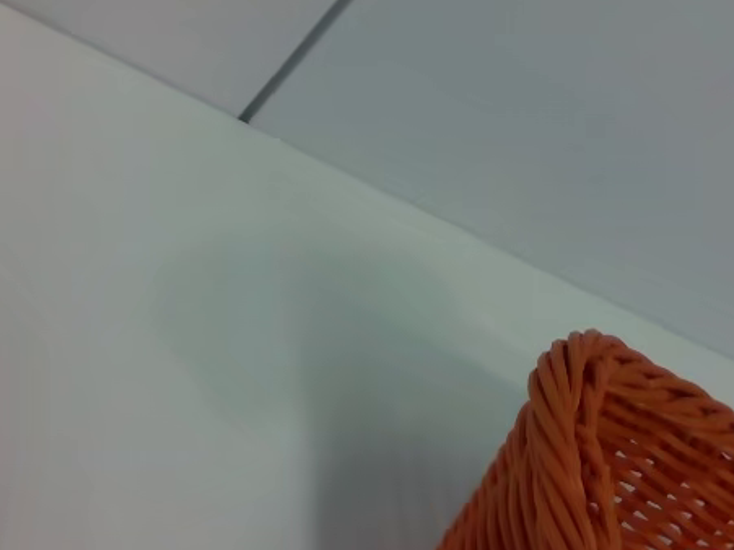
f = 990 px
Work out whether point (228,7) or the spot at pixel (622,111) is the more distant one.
the spot at pixel (622,111)

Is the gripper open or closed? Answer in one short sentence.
I can't tell, because no gripper fingers are visible in the photo.

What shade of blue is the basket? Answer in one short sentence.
The basket isn't blue; it is orange-red.

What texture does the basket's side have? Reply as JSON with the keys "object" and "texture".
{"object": "basket", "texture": "woven strands"}

